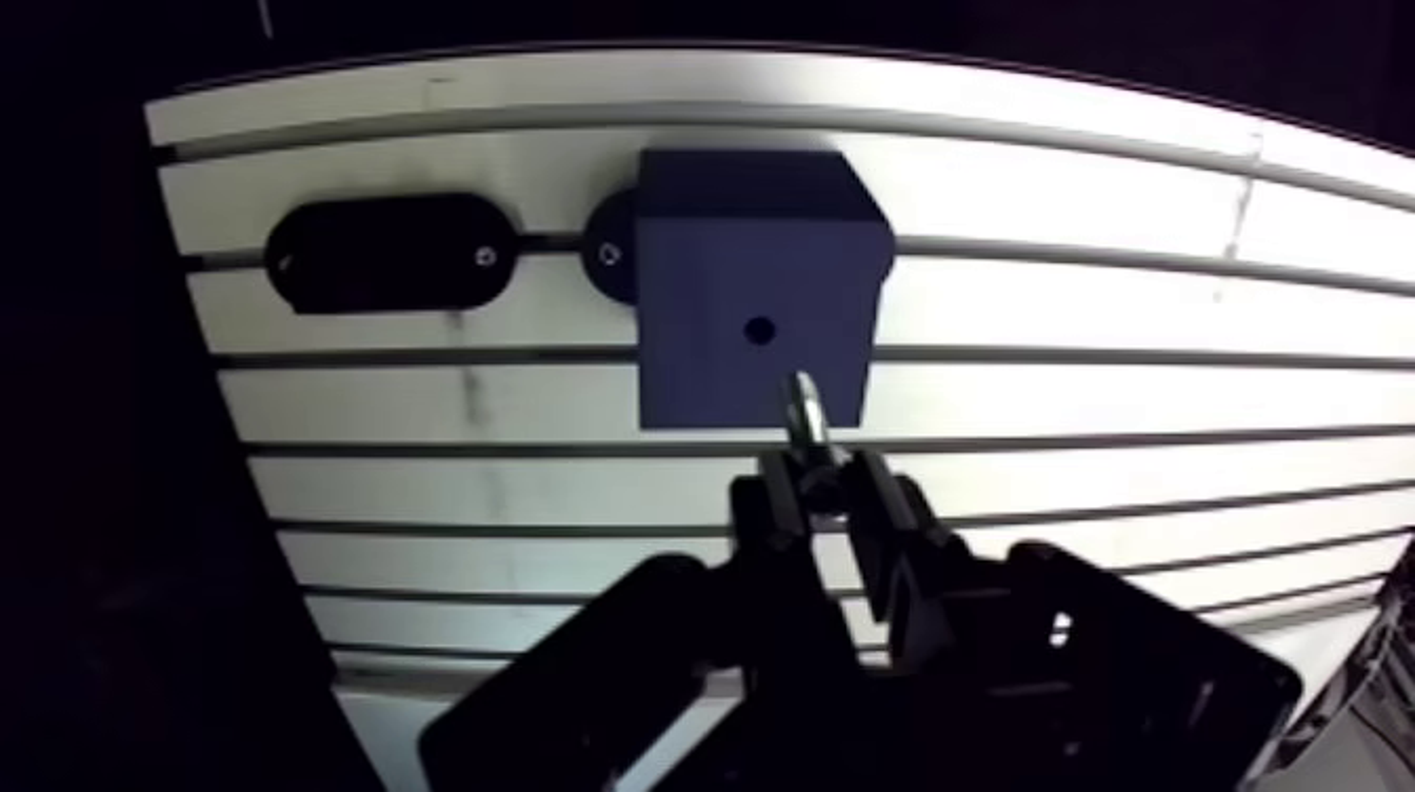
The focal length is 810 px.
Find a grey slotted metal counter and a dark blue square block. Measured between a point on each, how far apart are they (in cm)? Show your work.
Grey slotted metal counter: pixel (1093, 295), depth ≈ 31.9 cm
Dark blue square block: pixel (727, 241), depth ≈ 23.0 cm
Gap in the image plane ≈ 16.8 cm
Depth gap = 31.9 - 23.0 = 8.9 cm
Total distance = √(gap in the image plane² + depth gap²) = √(16.8² + 8.9²) = 19.0 cm
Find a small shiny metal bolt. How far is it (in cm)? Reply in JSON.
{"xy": [805, 407], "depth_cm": 19.9}
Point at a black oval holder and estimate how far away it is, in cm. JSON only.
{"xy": [390, 249], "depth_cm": 28.9}
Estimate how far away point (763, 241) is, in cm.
23.0
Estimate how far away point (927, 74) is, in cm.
26.6
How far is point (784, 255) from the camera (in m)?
0.233
